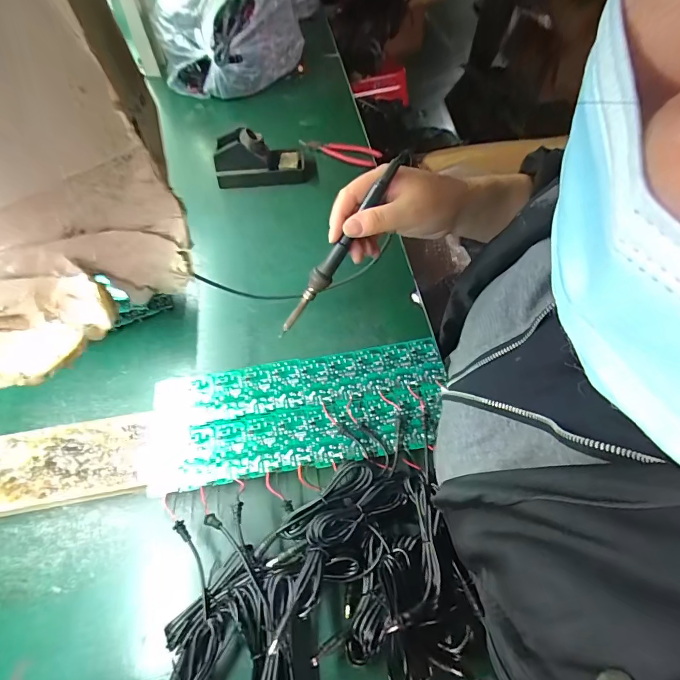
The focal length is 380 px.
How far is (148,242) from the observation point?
0.12 m

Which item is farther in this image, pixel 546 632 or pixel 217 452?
pixel 217 452

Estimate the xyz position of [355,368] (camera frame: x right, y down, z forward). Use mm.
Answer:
(18, 34, 452)

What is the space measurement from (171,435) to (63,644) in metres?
0.19

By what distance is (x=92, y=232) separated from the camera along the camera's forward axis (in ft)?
0.37

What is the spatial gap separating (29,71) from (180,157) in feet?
2.90

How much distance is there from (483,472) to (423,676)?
0.18 metres

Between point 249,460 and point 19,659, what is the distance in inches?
9.37

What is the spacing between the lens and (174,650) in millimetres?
313

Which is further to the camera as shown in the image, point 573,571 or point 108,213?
point 573,571

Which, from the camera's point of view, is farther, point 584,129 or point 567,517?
point 567,517

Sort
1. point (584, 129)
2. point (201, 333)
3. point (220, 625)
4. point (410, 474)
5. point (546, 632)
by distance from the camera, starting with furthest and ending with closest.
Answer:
point (201, 333) > point (410, 474) > point (220, 625) > point (546, 632) > point (584, 129)

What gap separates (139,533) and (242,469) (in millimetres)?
114

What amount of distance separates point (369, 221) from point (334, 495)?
25.8cm

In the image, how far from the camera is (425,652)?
0.31 m

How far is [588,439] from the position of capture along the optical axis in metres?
0.21

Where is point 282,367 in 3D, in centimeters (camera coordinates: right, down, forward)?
(-6.7, 3.2, 45.2)

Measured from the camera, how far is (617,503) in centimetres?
16.2

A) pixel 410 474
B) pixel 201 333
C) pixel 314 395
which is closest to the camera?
pixel 410 474

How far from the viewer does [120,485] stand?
380 mm

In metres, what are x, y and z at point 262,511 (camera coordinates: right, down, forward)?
(-0.080, 0.176, 0.394)

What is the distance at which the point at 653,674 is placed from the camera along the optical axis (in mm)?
113

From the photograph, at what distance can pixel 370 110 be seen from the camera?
1254 millimetres
